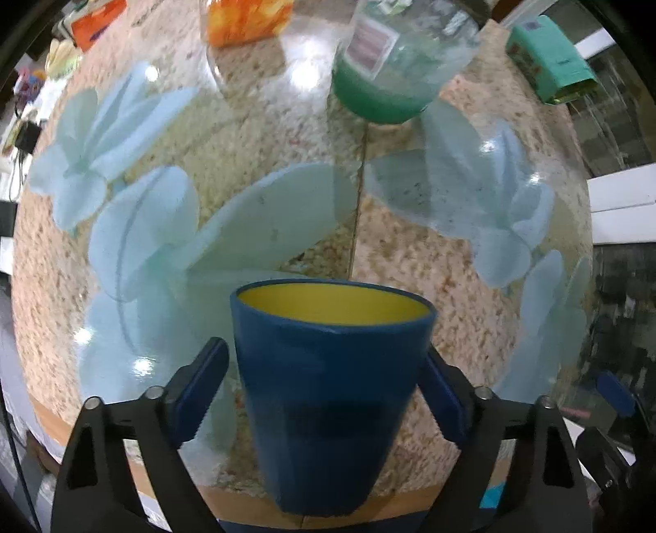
Q1. camera distance: the surface at (426, 149) less than the surface at (178, 387)? Yes or no?
A1. No

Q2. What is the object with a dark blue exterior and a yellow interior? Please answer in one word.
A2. Cup

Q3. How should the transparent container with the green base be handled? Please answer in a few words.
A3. Grip gently and keep upright.

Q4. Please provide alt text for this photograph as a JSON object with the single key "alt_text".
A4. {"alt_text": "A dark blue cup with a yellow interior between black gripper jaws, above a speckled surface decorated with pale blue flowers."}

Q5. which one closer to camera, the surface at (538, 243) or the surface at (182, 215)? Reply in plain English.
A5. Between the surface at (538, 243) and the surface at (182, 215), the lens is nearest to the surface at (182, 215).

Q6. hey which is further back, the surface at (463, 87) or the blue cup near (328, 393)
Reply in plain English.
A6. Given the surface at (463, 87) and the blue cup near (328, 393), the farther one from the lens is the surface at (463, 87).

